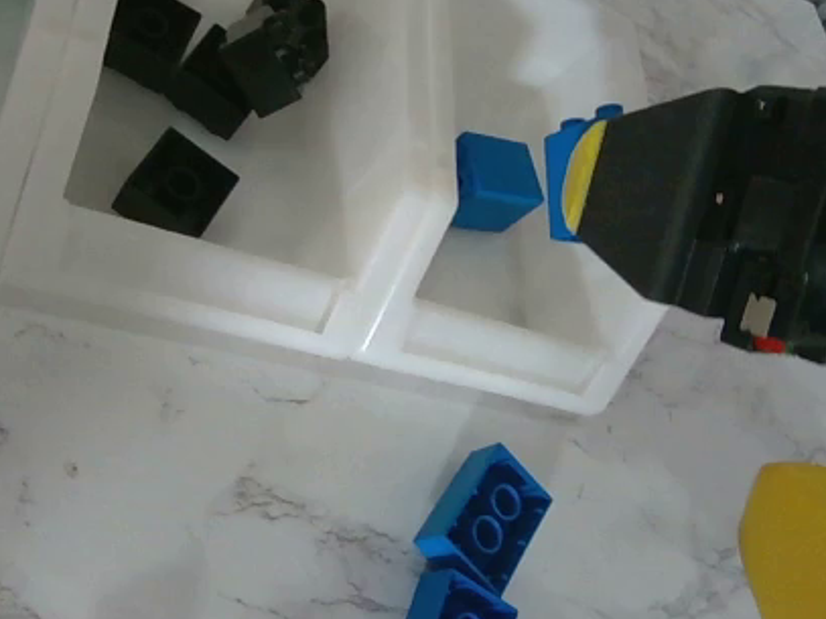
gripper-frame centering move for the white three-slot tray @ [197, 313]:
4.9cm left, 7.2cm down
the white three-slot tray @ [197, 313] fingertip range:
17.0cm
